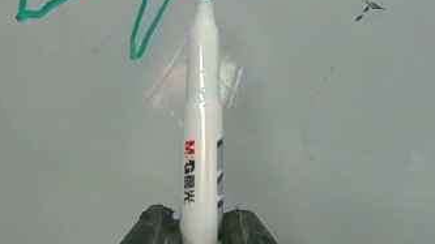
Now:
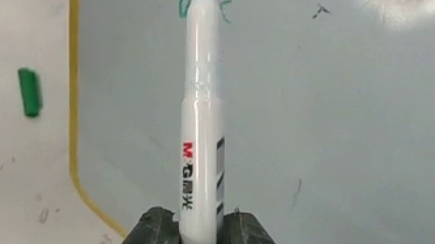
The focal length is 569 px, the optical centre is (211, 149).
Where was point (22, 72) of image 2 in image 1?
out of view
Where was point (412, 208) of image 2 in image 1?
out of view
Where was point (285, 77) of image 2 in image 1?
[310, 113]
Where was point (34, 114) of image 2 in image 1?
out of view
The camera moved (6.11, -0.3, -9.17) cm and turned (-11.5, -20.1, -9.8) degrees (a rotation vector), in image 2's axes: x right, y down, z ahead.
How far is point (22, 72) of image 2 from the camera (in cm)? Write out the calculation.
In image 1: out of view, so can't triangulate
Estimated depth ≈ 46.5 cm
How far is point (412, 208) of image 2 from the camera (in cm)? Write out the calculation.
In image 1: out of view, so can't triangulate
Estimated depth ≈ 22.7 cm
